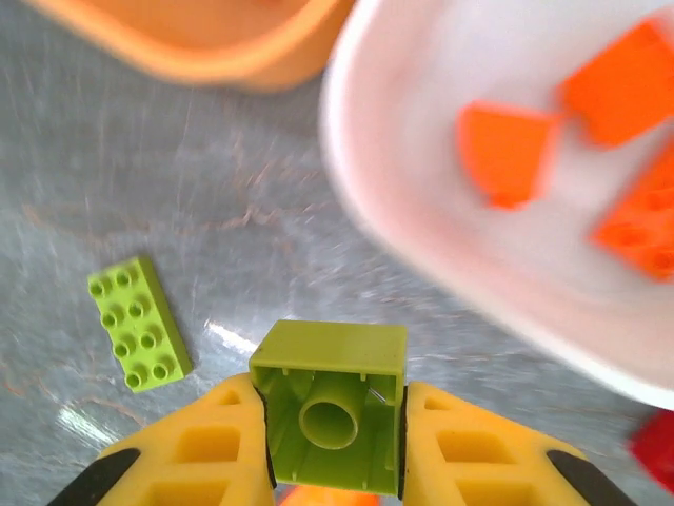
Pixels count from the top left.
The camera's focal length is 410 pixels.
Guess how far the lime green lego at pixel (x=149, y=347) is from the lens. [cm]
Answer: About 20.1 cm from the camera.
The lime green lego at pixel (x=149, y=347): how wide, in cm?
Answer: Probably around 3.3 cm.
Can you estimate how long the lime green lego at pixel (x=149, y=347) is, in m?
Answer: Maybe 0.062 m.
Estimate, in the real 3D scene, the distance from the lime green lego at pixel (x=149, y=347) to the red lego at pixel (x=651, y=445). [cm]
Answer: Just about 22.5 cm.
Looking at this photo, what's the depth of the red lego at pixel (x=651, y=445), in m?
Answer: 0.165 m from the camera.
